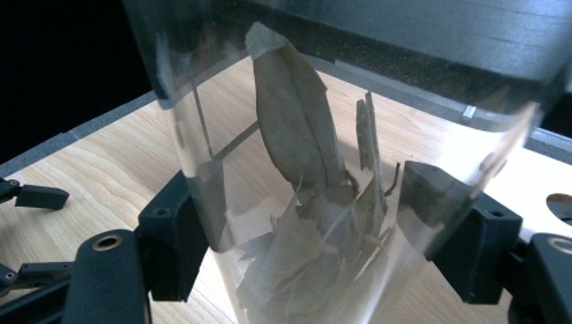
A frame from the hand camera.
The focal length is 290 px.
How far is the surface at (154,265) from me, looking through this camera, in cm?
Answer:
~6.9 centimeters.
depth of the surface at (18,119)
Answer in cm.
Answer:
~98.0 centimeters.
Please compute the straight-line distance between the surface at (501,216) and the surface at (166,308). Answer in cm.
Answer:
~26.3 centimeters.
